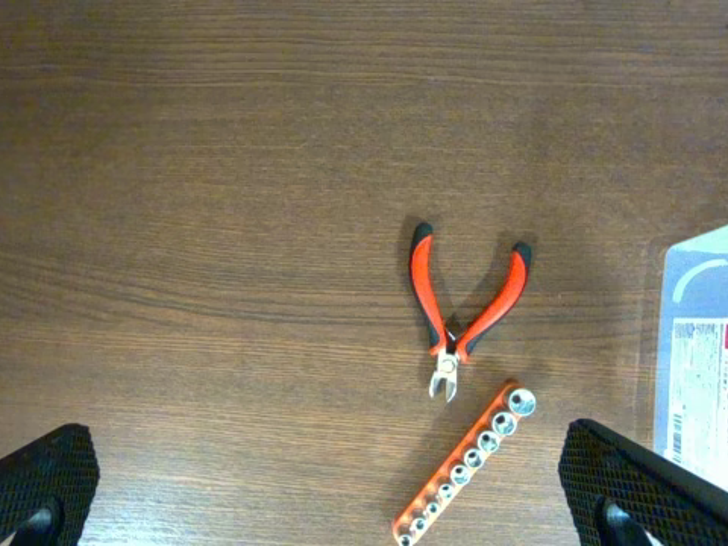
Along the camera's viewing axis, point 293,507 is 31 cm out.
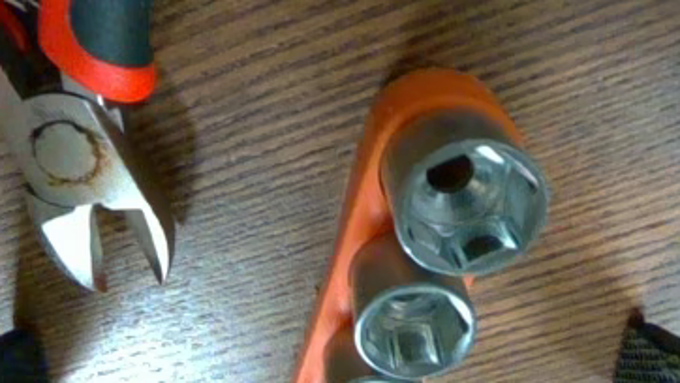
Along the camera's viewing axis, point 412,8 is 7 cm out.
